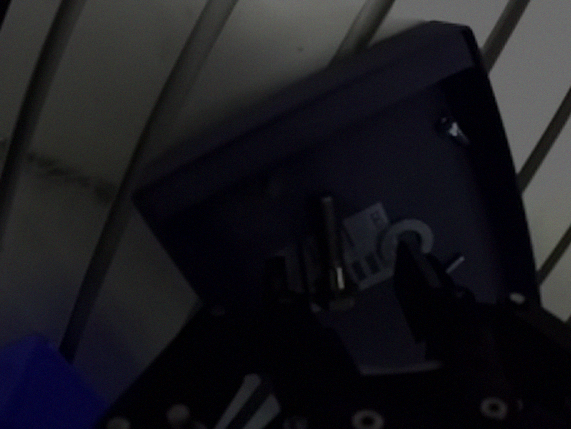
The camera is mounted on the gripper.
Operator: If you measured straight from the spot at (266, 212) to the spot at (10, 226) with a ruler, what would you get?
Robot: Roughly 11.1 cm.
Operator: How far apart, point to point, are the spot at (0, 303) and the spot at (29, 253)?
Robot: Roughly 3.7 cm.
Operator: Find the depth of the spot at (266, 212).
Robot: Roughly 18.6 cm.
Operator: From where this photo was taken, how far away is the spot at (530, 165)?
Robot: Roughly 20.2 cm.
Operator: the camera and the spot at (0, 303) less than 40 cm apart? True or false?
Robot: True.
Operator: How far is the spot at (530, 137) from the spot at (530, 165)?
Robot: Roughly 1.7 cm.
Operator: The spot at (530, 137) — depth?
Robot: Roughly 19.1 cm.
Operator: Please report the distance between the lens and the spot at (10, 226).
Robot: Roughly 18.3 cm.
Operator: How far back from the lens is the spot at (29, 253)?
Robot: Roughly 18.9 cm.
